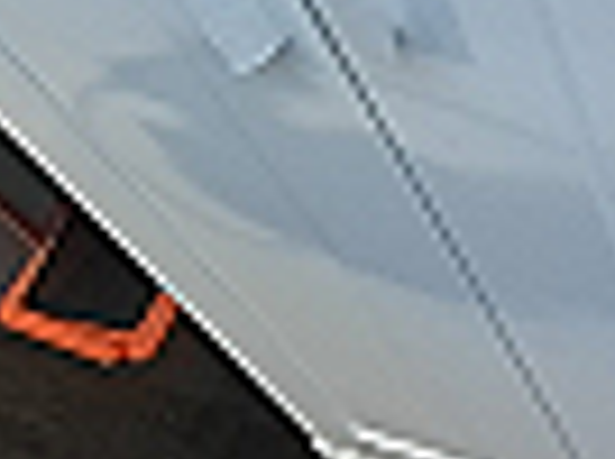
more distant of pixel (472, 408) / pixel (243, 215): Pixel (472, 408).
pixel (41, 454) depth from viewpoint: 143.8 cm.
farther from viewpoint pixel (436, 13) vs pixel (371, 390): Pixel (371, 390).
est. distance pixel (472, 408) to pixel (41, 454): 91.2 cm.
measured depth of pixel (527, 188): 49.0 cm.
